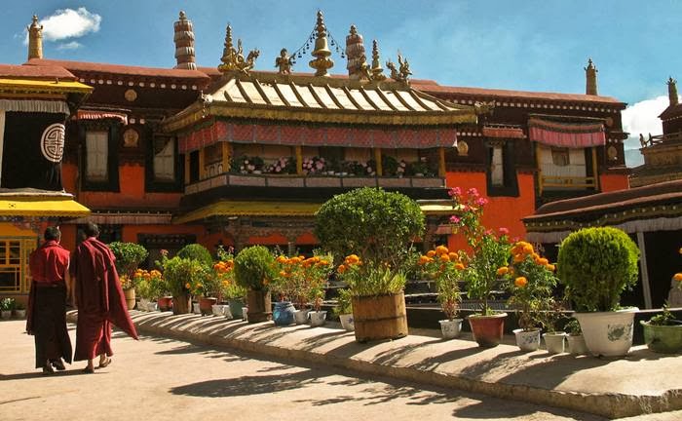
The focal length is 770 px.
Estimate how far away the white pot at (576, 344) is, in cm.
669.9
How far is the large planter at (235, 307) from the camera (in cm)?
1284.4
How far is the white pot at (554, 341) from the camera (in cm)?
696.1
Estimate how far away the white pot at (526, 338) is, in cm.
727.7
